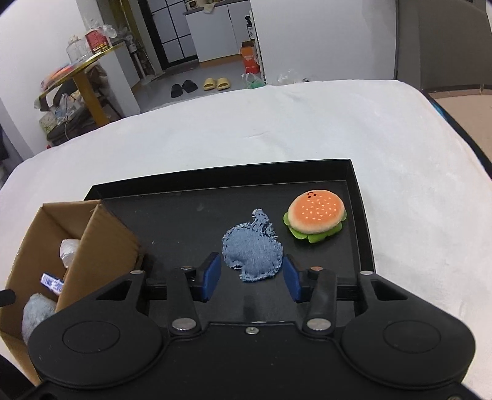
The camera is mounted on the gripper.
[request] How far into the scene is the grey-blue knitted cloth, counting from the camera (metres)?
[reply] 0.220 m.
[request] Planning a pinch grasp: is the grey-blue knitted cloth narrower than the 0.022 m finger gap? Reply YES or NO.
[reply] NO.
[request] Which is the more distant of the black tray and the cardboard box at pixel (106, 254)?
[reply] The black tray.
